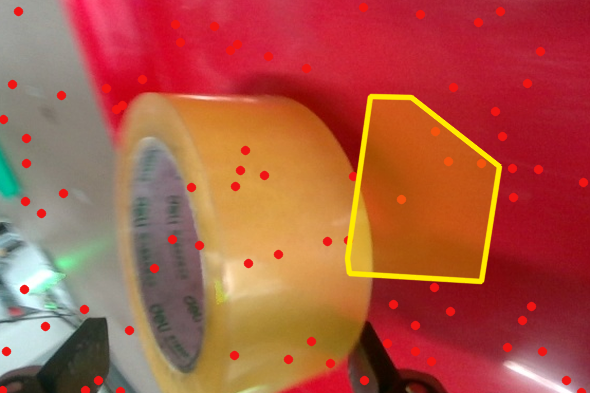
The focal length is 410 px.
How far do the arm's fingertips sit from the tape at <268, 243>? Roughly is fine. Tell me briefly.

The fingertips are 7 centimetres from the tape at <268, 243>.

